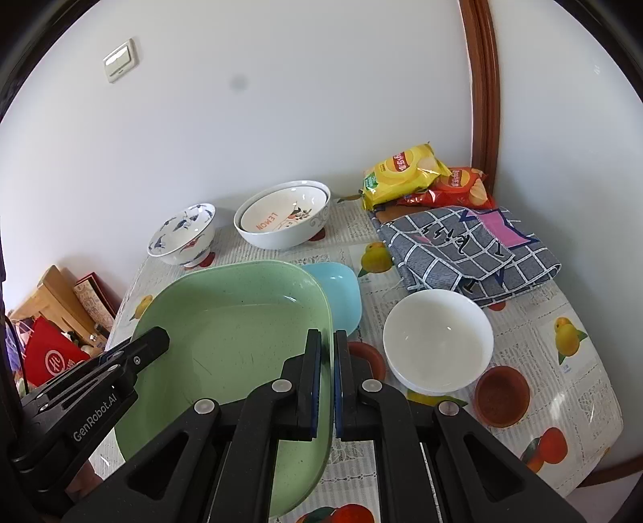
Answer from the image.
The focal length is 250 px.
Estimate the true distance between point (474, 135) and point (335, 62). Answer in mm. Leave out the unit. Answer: 399
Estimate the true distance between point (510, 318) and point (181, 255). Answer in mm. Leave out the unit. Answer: 573
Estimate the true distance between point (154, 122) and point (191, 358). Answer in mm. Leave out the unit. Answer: 540
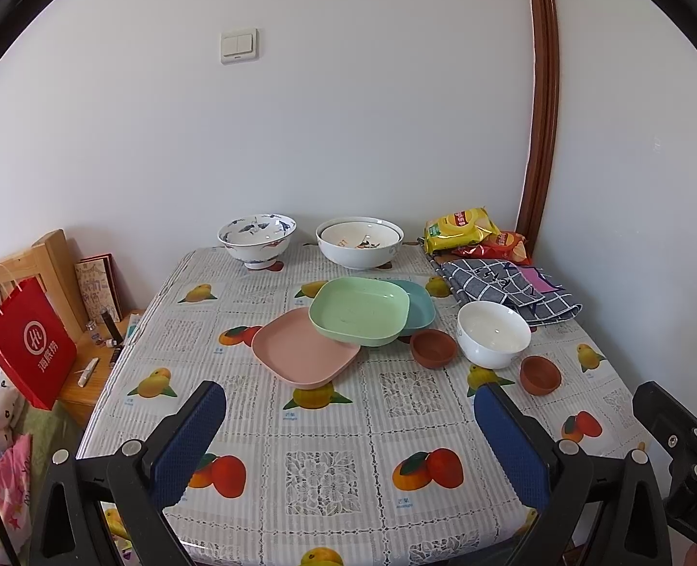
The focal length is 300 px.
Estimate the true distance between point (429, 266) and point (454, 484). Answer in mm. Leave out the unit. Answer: 491
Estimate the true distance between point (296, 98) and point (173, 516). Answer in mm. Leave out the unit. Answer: 783
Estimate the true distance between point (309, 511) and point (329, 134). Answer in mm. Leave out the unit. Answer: 716
